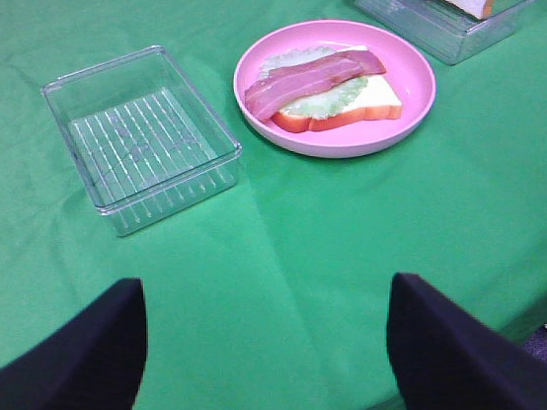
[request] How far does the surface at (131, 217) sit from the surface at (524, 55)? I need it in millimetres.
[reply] 484
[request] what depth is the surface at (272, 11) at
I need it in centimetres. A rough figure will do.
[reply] 65
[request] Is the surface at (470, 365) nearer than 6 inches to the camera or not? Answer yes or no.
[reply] Yes.
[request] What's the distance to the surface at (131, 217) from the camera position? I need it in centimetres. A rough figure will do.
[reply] 42
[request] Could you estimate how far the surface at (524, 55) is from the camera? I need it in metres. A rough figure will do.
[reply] 0.58
